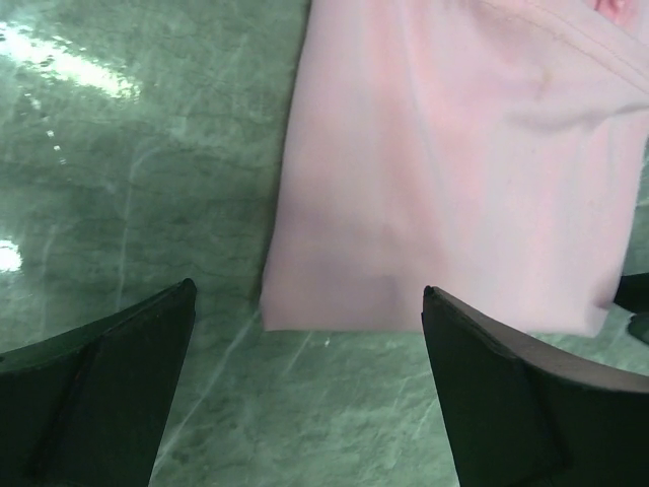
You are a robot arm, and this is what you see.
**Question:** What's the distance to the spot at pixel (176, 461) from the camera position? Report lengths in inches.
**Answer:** 6.6

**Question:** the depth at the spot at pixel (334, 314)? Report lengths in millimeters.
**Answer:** 172

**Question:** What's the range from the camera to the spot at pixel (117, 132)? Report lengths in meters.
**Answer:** 0.130

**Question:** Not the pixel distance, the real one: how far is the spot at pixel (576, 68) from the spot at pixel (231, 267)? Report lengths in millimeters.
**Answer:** 204

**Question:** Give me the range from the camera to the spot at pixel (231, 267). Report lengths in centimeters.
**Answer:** 15.9

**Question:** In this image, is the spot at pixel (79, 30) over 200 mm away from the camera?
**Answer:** No.

